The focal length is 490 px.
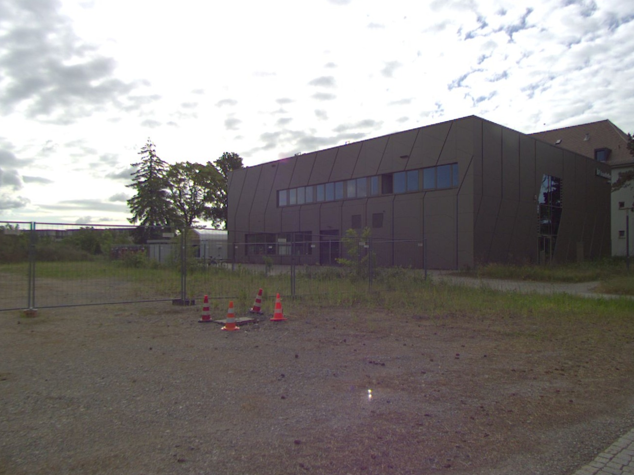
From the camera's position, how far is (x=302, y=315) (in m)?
10.5

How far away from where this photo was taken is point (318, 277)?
20498 millimetres

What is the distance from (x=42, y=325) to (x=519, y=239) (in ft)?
111

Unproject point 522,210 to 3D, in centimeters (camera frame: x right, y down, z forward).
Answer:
(1530, -194, 3673)

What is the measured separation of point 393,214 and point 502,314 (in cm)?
2547

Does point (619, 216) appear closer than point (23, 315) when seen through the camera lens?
No

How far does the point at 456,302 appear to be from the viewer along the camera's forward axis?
1429 cm

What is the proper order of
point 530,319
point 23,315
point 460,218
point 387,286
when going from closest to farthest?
1. point 23,315
2. point 530,319
3. point 387,286
4. point 460,218

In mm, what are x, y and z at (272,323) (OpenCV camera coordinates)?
(-862, 1589, 9336)

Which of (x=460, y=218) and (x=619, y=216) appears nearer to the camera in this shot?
(x=460, y=218)

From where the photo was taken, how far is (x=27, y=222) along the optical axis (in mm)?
10415

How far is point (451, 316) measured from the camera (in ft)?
35.7

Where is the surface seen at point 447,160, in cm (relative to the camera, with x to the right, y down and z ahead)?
(892, -506, 3365)

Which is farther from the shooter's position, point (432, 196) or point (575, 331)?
point (432, 196)

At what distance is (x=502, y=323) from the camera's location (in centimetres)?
1032

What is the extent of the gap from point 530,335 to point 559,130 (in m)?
73.9

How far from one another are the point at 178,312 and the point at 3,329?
3.36m

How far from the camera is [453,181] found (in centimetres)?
3807

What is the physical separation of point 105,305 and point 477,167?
26.4 meters

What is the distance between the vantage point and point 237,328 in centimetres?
878

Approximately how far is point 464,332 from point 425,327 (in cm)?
80

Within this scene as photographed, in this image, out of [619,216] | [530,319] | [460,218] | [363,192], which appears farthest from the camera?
[619,216]

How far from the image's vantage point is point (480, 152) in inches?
1286
